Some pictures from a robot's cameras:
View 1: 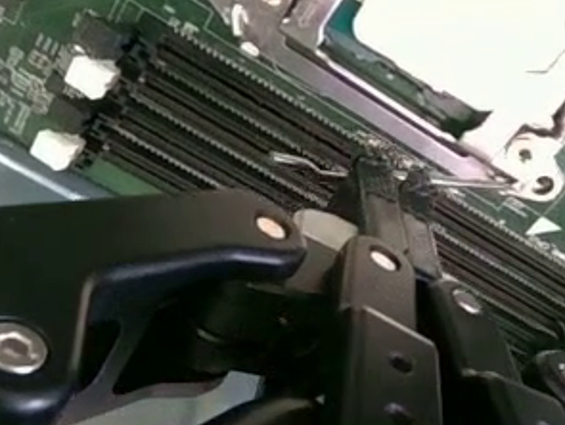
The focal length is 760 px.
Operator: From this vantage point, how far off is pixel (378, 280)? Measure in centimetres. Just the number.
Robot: 11.2
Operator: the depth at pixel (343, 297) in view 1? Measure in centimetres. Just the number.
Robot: 10.3
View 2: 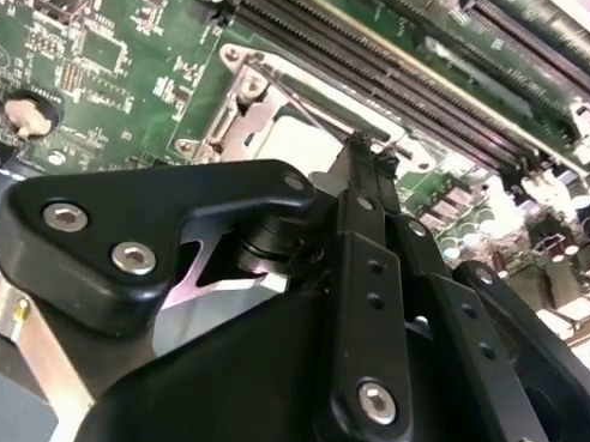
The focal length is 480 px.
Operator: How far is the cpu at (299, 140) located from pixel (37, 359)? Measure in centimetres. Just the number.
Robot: 14.1
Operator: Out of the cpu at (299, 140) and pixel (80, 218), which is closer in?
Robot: pixel (80, 218)
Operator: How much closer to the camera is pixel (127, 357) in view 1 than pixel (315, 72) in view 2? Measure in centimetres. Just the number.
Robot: 8.4
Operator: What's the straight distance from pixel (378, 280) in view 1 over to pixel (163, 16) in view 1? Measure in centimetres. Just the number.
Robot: 9.3
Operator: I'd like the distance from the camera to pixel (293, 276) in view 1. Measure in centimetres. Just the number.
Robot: 11.3
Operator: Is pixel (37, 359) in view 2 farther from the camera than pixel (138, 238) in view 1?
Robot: no
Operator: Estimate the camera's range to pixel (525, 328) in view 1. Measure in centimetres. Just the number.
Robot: 20.8
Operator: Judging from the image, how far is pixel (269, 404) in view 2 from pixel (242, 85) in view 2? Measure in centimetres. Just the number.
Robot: 14.5
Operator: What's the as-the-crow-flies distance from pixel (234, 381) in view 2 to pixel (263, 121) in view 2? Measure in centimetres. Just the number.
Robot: 14.4
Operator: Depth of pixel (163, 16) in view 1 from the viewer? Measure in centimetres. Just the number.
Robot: 17.5
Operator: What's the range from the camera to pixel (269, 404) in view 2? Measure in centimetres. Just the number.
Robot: 6.5
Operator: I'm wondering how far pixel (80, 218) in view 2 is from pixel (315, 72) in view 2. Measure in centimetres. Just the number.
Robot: 12.8
